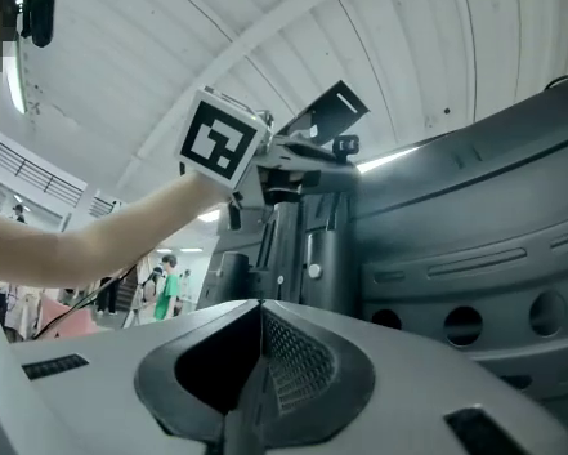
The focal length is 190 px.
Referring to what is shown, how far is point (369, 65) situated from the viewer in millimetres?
1022

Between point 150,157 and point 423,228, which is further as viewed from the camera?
point 150,157

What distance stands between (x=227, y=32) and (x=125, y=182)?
2.545 meters

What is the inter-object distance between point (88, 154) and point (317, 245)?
127.42 inches

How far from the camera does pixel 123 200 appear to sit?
2.793 metres

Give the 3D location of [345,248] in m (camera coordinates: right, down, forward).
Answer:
(0.060, 0.020, 0.187)

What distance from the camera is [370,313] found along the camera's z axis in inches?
6.63

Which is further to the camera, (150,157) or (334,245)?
(150,157)

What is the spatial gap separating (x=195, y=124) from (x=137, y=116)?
2.090m

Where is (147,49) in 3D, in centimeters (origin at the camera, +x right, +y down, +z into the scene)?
(-97.4, -128.2, 88.3)

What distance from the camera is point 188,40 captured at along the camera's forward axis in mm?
888

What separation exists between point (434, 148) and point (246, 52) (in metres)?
1.330

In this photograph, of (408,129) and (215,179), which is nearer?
(215,179)

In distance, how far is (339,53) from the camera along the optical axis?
0.975 m

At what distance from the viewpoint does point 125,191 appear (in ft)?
8.329

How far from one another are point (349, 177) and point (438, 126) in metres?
1.953

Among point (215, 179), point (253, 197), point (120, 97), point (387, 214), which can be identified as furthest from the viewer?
point (120, 97)

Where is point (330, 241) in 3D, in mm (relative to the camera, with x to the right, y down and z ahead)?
(44, 14, 187)

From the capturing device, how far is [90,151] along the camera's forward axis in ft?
5.706

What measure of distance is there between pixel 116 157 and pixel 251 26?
7.492 feet

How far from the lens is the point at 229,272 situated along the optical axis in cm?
32.4

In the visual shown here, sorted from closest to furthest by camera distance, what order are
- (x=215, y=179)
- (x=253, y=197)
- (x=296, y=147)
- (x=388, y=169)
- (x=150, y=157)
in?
(x=215, y=179), (x=253, y=197), (x=296, y=147), (x=388, y=169), (x=150, y=157)

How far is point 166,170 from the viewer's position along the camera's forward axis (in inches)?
84.15
